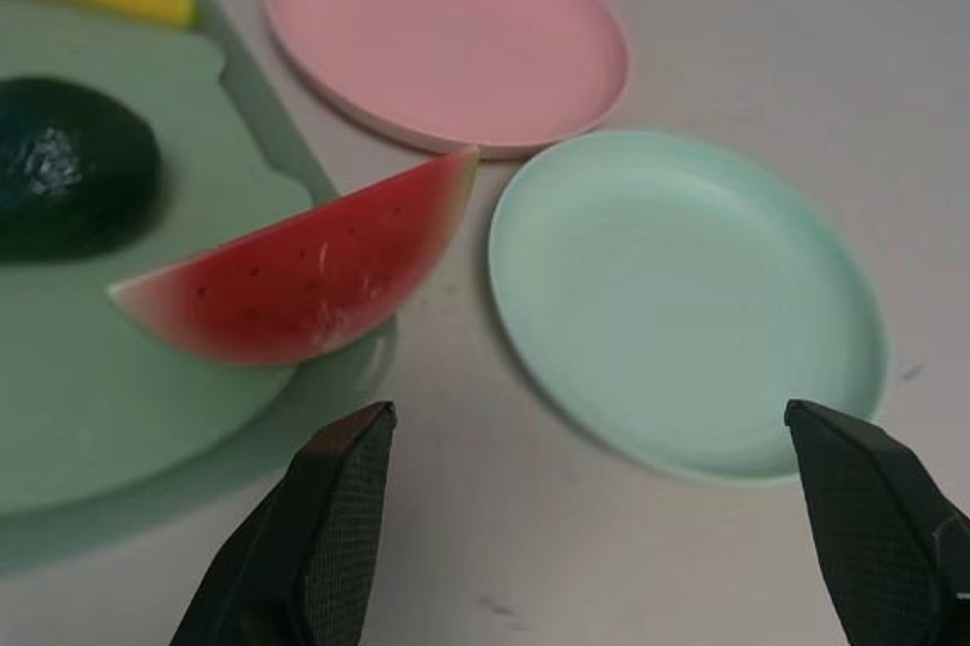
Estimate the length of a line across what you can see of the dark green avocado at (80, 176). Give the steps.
Real size ~ 5.8 cm
Edges: (80, 87), (80, 256)
Size in pixels = 256 - 87 = 169 px
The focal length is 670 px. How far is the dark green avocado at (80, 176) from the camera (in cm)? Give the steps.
Distance = focal length * real size / size in pixels = 670 * 5.8 / 169 = 23.0 cm
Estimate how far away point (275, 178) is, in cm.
29.0
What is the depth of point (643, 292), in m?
0.301
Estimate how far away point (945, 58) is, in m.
0.467
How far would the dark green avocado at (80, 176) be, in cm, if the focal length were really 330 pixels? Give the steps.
Distance = focal length * real size / size in pixels = 330 * 5.8 / 169 = 11.3 cm
